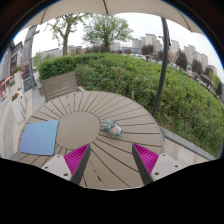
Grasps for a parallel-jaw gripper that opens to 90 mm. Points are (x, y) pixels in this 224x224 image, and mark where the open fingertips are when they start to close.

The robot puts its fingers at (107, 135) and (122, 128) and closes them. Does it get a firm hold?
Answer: Yes

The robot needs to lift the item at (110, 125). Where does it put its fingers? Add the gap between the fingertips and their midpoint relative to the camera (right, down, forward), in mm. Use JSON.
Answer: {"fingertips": [[106, 134], [122, 127]], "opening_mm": 79, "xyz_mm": [10, 82, 361]}

